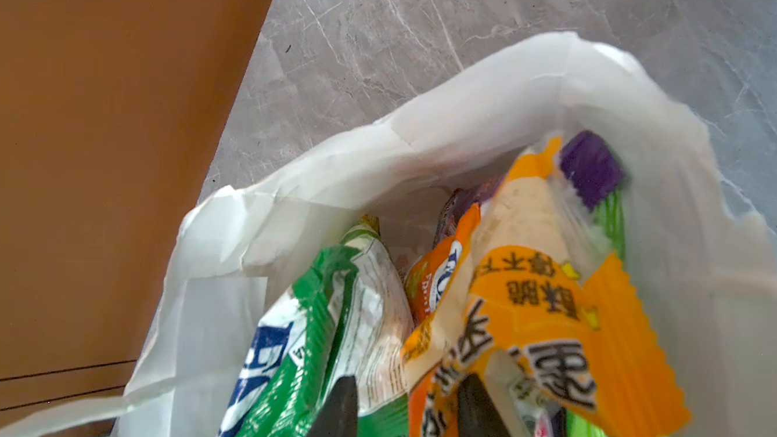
Measure the sideways offset of the green packet @ (320, 347) from the jaws.
Answer:
2.5 cm to the left
Measure the sideways offset of the orange packet @ (556, 306) from the jaws.
Answer:
3.5 cm to the right
According to the camera on the gripper, do we move up or down to point at the orange packet @ (556, 306)?
Answer:
up
How far does the TCP still need to travel forward to reach the level of the green packet @ (320, 347)?
Answer:
about 2.5 cm
